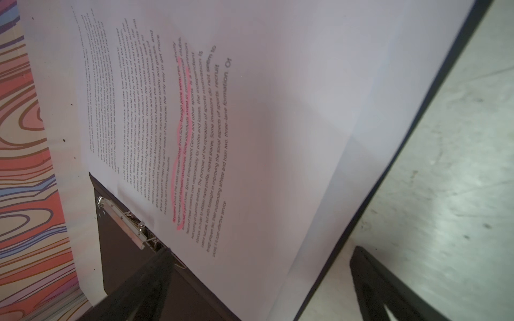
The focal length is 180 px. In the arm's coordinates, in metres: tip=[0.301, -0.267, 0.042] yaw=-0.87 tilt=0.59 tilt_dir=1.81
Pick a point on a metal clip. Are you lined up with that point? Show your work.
Metal clip: at (122, 219)
Spot straight below the gripper: (277, 232)
Gap right in the picture ≈ -0.166 m
Gap up in the picture ≈ -0.030 m (measured in the arm's xy plane; from this camera angle, the point appears above the landing spot)
Picture right, in the arm's axes = (cos(yaw), sin(yaw)) = (cos(-0.87), sin(-0.87)) = (0.645, -0.764)
Picture up, in the arm's axes = (-sin(yaw), cos(yaw)) = (0.764, 0.645)
Move = gap right × picture right + gap up × picture up = -0.166 × (0.645, -0.764) + (-0.030) × (0.764, 0.645) = (-0.130, 0.107) m
Goal = tip + move = (0.301, -0.267) + (-0.130, 0.107) = (0.171, -0.160) m
Length of the move = √((-0.130)² + 0.107²) = 0.168 m
Lined up (within 0.02 m)? 0.168 ≥ 0.02, so no
